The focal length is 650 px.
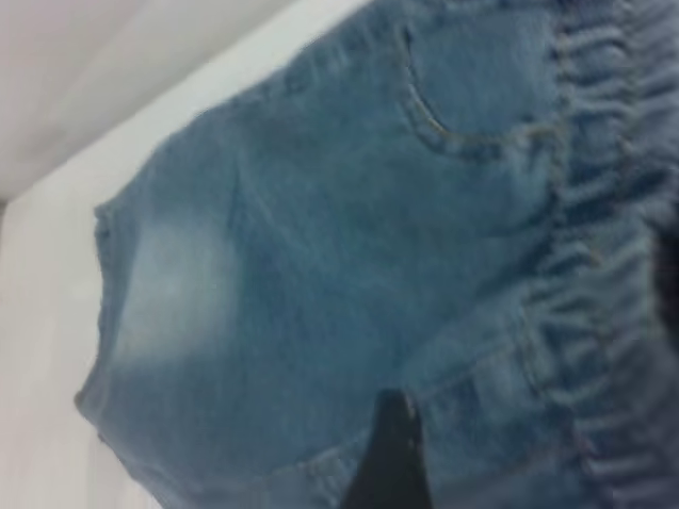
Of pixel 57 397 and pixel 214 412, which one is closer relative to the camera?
pixel 214 412

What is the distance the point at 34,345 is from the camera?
730mm

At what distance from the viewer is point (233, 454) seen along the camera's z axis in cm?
35.8

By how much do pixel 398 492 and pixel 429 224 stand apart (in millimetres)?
207

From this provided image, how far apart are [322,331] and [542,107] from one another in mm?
144

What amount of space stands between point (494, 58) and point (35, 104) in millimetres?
564

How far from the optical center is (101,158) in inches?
26.02

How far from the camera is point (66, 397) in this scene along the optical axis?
0.632 m

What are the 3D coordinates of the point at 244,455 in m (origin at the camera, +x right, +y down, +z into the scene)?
(-0.051, 0.109, 0.350)

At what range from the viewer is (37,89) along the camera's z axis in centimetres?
65.8

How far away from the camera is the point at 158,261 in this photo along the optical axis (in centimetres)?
46.0

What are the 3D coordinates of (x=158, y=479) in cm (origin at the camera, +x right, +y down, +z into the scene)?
(-12.0, 14.9, 43.0)

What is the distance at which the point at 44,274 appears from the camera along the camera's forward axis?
737mm

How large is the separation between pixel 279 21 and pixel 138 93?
0.259m

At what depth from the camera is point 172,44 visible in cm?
56.8

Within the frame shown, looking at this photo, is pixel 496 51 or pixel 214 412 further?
pixel 214 412
